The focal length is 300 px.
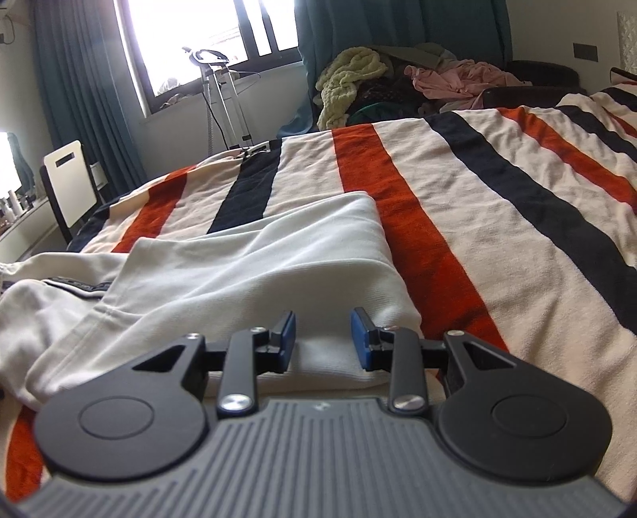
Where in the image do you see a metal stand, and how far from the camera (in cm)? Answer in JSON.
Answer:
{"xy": [223, 92], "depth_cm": 148.7}

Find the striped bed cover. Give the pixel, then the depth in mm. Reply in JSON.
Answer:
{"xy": [498, 207], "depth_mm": 311}

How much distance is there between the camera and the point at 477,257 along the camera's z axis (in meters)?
0.248

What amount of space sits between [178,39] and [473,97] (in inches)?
70.03

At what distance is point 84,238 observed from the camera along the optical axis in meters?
0.498

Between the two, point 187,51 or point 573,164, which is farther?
point 187,51

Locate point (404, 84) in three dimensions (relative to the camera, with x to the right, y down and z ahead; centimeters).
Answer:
(36.6, -75.8, 119.3)

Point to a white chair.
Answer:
(72, 187)

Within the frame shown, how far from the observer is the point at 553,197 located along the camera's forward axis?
312 millimetres

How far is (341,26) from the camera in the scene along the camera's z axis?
1305 millimetres

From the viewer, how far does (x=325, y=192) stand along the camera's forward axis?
16.79 inches

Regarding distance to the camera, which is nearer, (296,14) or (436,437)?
(436,437)

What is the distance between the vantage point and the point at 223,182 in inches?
22.37

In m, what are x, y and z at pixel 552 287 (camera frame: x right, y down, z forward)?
(0.192, 0.033, 0.197)

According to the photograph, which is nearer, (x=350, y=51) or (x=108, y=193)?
(x=350, y=51)

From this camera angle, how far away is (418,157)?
1.529 feet

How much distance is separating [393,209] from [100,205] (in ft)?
5.402

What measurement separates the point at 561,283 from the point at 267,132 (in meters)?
1.724

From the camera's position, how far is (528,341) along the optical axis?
0.545ft

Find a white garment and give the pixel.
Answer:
[247, 271]

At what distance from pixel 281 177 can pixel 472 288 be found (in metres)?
0.392
